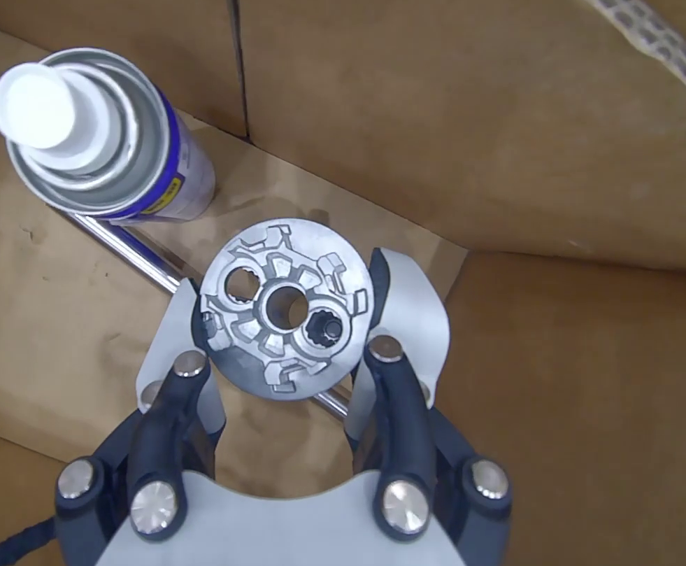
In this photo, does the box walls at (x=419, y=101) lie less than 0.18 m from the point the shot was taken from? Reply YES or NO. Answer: YES
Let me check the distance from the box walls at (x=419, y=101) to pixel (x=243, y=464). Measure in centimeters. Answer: 21.9
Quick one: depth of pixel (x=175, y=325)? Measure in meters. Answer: 0.097
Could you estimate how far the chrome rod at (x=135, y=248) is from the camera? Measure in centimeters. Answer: 16.2
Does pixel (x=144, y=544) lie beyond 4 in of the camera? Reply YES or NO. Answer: NO
